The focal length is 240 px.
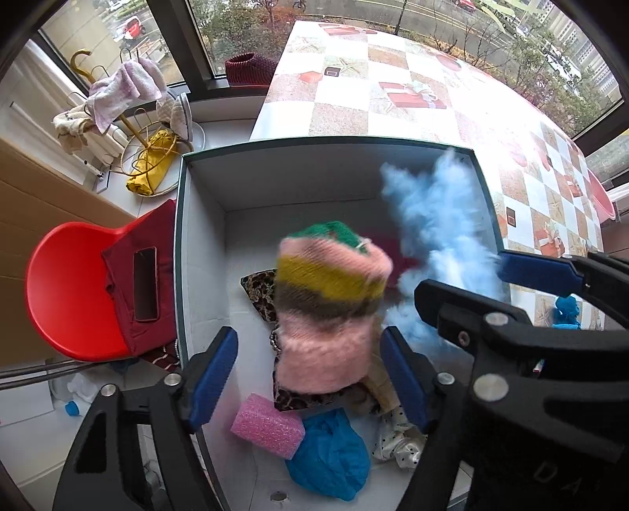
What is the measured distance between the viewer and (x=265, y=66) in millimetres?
576

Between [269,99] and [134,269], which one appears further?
[134,269]

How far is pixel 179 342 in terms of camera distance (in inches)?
4.21

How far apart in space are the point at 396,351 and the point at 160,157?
99.4 cm

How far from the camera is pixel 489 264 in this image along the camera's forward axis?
11.0cm

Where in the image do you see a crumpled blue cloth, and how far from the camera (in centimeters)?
(330, 451), 14.0 centimeters

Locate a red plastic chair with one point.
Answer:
(70, 298)

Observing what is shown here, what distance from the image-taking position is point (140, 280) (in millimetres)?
443

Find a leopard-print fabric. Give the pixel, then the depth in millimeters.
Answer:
(259, 291), 189 millimeters

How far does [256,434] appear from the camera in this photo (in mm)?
126

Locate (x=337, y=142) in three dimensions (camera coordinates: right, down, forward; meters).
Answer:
(0.018, -0.075, 0.130)

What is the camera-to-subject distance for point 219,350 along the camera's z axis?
0.092 metres

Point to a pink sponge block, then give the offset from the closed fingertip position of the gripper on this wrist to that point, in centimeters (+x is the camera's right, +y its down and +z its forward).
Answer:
(267,428), offset (-2.6, 6.7, -0.3)

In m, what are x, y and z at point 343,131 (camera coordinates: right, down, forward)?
(0.039, -0.151, 0.234)

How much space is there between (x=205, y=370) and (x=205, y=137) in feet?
3.298

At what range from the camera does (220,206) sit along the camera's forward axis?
198mm

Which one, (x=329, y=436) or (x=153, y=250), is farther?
(x=153, y=250)

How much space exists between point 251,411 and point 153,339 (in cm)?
40.5

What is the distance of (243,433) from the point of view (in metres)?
0.125

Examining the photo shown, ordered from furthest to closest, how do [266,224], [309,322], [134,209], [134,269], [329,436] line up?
[134,209]
[134,269]
[266,224]
[329,436]
[309,322]

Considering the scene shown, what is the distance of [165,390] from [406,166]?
19.3 cm
